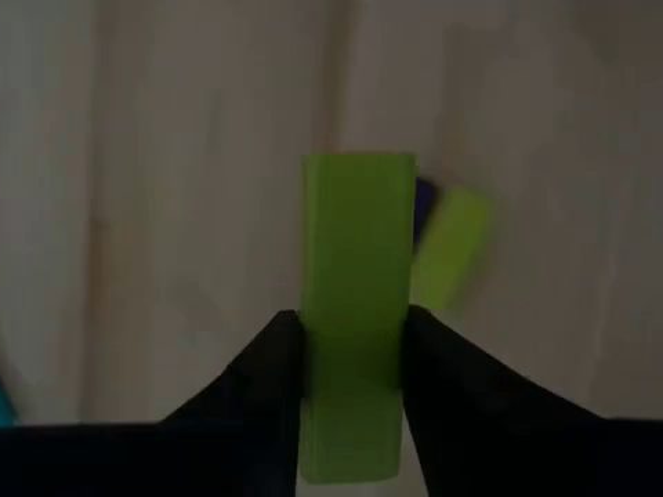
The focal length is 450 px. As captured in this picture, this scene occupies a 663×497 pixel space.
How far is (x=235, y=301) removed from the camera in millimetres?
246

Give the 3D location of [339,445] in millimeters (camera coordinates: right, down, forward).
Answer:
(2, 43, 98)

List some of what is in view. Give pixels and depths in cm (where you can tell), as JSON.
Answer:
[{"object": "lime-green rectangular bar block", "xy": [354, 298], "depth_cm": 9.5}, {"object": "purple bar", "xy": [423, 207]}]

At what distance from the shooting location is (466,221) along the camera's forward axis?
21.2 cm

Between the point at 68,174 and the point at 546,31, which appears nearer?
the point at 546,31

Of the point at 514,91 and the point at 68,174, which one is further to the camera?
the point at 68,174

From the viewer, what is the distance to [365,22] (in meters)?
0.221

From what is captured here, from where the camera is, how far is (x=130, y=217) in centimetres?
24.8

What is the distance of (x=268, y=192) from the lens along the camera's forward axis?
0.237 meters

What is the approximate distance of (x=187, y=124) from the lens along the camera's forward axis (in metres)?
0.238

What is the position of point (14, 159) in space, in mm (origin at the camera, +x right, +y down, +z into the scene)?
(-187, -52, 254)

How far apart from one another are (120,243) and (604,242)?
0.254m

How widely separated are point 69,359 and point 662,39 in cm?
35.3

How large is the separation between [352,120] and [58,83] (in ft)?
0.551

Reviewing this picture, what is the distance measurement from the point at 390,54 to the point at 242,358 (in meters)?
0.188

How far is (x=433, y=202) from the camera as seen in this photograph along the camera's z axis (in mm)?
215

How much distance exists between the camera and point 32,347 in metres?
0.267

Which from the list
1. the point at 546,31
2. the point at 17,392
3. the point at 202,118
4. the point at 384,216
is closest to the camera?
the point at 384,216
